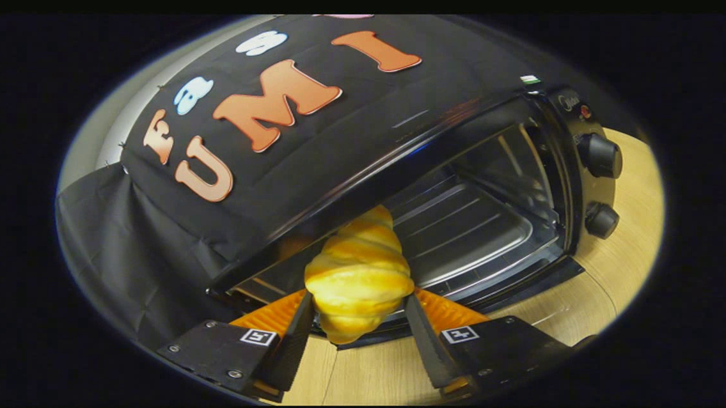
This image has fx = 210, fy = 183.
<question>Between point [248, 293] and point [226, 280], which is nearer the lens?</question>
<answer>Point [226, 280].</answer>
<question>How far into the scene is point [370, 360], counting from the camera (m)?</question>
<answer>Around 0.167 m.</answer>
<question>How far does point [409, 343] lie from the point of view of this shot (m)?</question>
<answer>Around 0.161 m.</answer>
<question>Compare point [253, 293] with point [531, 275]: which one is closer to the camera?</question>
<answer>Point [531, 275].</answer>
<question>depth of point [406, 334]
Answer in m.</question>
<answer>Around 0.168 m.</answer>
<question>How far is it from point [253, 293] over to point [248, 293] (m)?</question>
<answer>Around 0.006 m.</answer>
